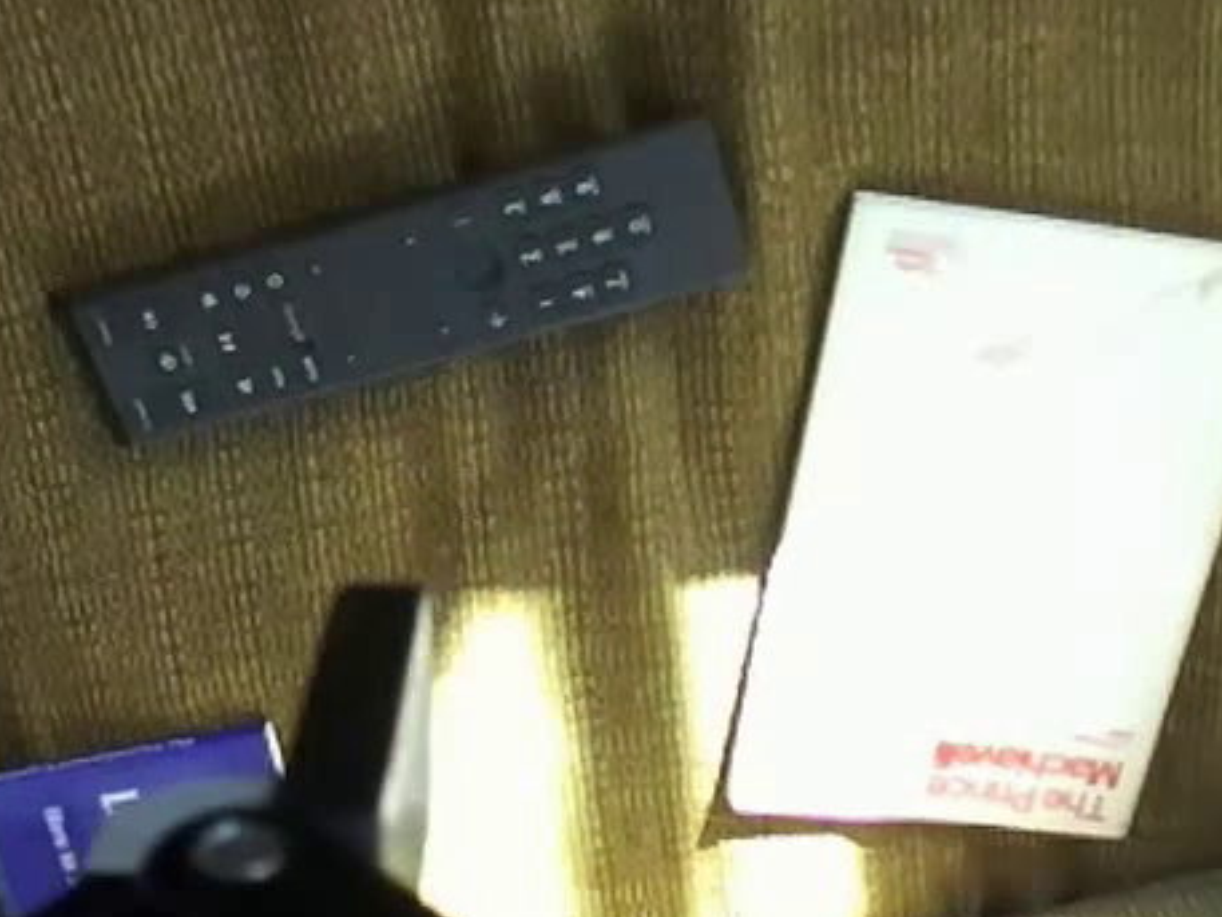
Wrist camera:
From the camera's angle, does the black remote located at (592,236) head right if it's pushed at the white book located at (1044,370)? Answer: yes
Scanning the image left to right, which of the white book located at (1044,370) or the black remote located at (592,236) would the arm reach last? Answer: the white book
